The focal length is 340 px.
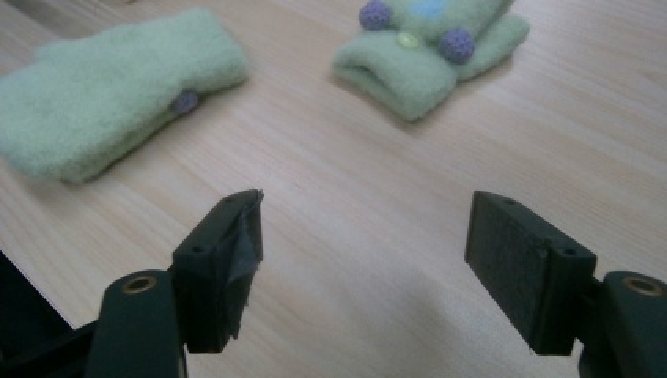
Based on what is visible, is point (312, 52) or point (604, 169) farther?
point (312, 52)

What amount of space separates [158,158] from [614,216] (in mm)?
202

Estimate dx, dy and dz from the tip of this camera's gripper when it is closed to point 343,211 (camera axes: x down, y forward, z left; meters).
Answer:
(0.003, 0.033, 0.004)

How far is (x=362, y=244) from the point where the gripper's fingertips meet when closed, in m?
0.03

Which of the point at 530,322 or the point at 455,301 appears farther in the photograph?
the point at 455,301

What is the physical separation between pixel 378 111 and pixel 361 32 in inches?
2.37

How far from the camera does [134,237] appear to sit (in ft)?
0.47

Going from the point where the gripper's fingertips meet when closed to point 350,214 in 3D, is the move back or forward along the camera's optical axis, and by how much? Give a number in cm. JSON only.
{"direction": "forward", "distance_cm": 3.2}

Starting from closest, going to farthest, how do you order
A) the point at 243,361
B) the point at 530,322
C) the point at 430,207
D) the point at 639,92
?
the point at 530,322 < the point at 243,361 < the point at 430,207 < the point at 639,92

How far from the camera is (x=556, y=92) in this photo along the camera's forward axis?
0.17 meters

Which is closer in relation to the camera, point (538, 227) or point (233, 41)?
point (538, 227)

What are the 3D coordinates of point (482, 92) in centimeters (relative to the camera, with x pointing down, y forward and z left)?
(-4.9, 17.4, -7.6)

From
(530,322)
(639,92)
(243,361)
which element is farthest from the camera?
(639,92)

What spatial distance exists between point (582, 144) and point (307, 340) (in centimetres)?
15.0

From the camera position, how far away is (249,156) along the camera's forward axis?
16.1 cm

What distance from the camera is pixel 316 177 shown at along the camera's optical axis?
6.06 inches

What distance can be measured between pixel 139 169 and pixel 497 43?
0.19 meters

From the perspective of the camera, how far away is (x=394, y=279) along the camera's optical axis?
0.13 m

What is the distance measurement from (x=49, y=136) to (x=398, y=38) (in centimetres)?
16.2

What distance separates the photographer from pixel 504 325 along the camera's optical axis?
12.1cm

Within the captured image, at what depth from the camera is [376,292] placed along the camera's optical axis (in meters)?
0.13

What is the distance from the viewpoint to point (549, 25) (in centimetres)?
19.7

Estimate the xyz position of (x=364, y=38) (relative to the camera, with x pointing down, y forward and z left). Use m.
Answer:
(-0.077, 0.176, -0.016)

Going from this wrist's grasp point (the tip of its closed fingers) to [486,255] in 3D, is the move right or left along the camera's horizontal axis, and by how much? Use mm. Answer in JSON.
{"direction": "right", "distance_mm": 32}

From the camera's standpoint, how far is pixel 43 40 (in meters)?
0.21

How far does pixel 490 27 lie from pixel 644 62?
0.08 m

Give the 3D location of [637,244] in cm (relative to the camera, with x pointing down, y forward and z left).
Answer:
(2.2, 13.4, -12.0)
